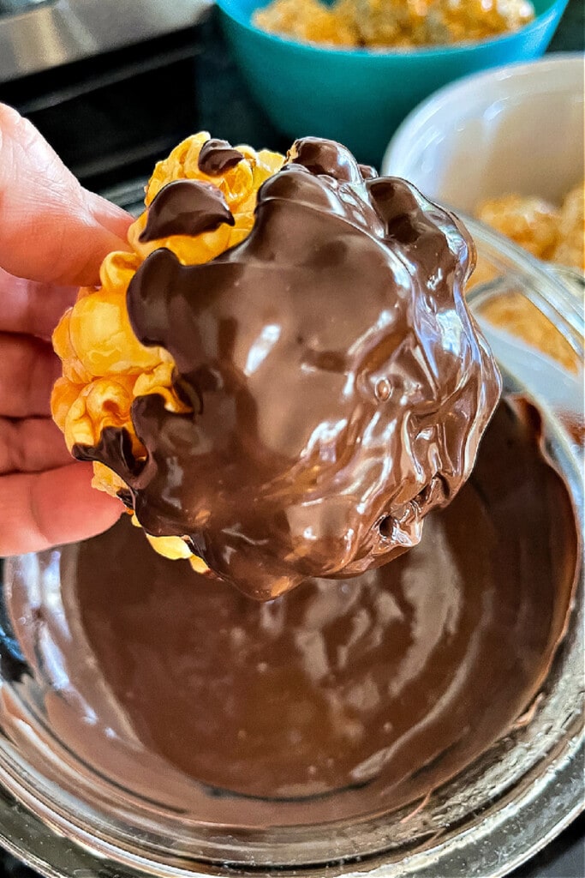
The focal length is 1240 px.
**the popcorn ball @ (277,363), width
Measure in inches.**
3

